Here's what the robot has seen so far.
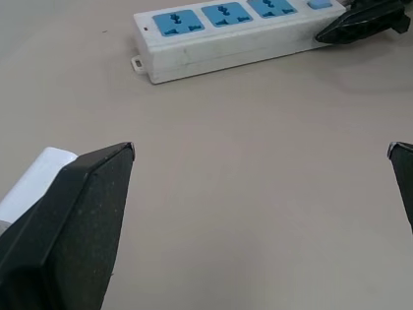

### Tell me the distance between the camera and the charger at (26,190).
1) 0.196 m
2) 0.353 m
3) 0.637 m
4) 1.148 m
1)

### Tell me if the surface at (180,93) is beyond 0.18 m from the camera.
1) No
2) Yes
2)

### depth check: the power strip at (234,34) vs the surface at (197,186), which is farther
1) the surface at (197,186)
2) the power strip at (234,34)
2)

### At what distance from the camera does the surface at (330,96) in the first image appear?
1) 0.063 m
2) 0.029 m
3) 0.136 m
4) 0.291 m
4)

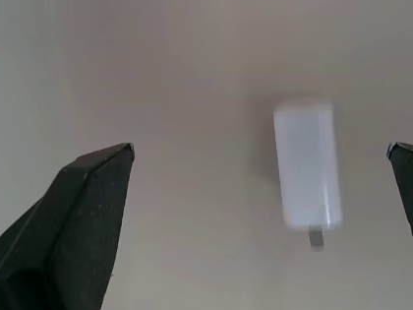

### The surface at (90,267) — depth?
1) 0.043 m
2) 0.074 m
2)

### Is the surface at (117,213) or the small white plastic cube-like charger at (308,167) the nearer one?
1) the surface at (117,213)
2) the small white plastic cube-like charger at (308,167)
1)

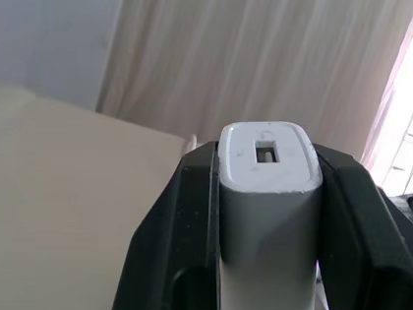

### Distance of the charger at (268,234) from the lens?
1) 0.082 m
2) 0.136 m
1)

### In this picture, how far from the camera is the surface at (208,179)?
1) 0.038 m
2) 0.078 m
2)

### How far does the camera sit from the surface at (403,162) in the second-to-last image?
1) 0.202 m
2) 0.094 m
2)

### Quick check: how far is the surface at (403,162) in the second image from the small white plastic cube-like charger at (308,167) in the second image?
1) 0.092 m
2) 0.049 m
2)

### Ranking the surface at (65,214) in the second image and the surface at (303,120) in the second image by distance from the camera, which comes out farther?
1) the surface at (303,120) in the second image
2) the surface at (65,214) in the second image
1)

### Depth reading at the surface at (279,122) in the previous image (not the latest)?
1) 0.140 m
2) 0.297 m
1)

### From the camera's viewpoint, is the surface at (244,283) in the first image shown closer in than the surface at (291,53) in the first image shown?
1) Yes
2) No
1)

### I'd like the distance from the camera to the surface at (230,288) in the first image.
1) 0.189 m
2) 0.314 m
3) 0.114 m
1)

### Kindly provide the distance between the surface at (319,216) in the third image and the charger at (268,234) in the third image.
0.012 m

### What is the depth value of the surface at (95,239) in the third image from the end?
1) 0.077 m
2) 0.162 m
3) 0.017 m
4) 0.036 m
1)

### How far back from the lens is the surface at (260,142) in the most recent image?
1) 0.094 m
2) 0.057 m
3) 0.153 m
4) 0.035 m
1)

